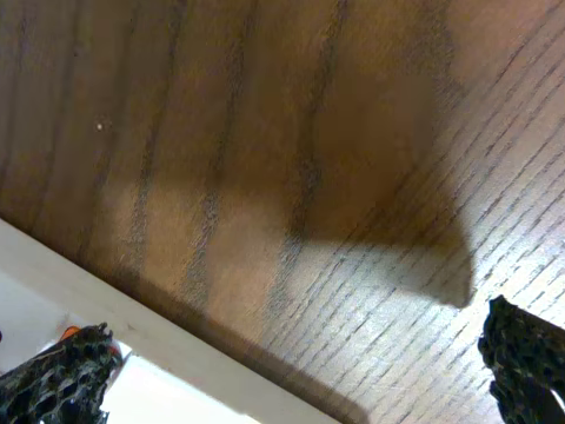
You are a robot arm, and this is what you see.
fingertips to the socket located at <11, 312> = 3 in
